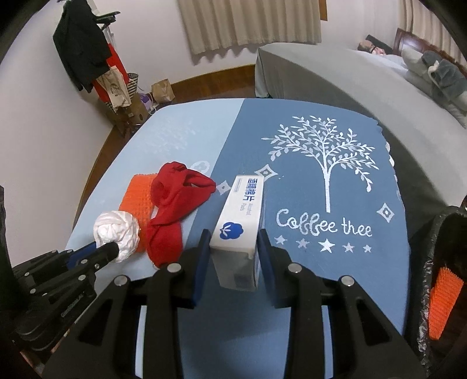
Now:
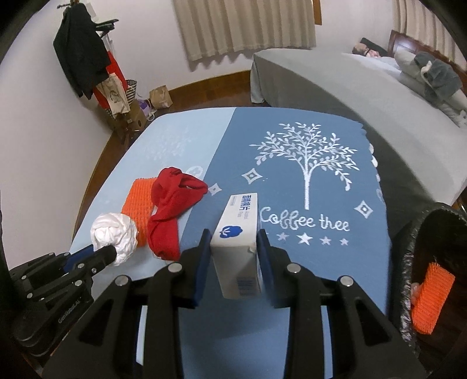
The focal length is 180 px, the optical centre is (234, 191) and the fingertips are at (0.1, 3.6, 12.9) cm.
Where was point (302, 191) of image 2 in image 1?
[323, 191]
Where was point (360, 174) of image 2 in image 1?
[380, 173]
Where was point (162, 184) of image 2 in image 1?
[163, 181]
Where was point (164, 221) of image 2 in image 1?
[165, 225]
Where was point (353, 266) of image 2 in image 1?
[374, 275]
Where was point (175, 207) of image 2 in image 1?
[179, 208]
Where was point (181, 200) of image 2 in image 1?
[185, 200]
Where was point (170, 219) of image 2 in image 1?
[172, 223]
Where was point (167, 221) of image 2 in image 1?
[168, 225]
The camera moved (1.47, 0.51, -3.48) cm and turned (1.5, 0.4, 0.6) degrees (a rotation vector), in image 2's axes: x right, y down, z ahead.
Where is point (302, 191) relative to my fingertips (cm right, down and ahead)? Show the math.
Same point in image 1: (323, 191)
Lens distortion: too large to triangulate
Estimated depth ≈ 25.9 cm
Right of the camera ≈ 10.3 cm
Down from the camera ≈ 0.0 cm
From the fingertips = (right, down, depth) − fingertips = (10.3, 0.0, 25.9) − (0.1, 3.6, 12.9) = (10.2, -3.6, 13.0) cm
Between the fingers? no
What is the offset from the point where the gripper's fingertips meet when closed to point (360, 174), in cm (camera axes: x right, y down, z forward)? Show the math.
Same point in image 1: (380, 173)
Lens distortion: too large to triangulate
Estimated depth ≈ 25.8 cm
Right of the camera ≈ 22.2 cm
Down from the camera ≈ -3.1 cm
From the fingertips = (right, down, depth) − fingertips = (22.2, -3.1, 25.8) − (0.1, 3.6, 12.9) = (22.1, -6.7, 12.9) cm
Between the fingers? no
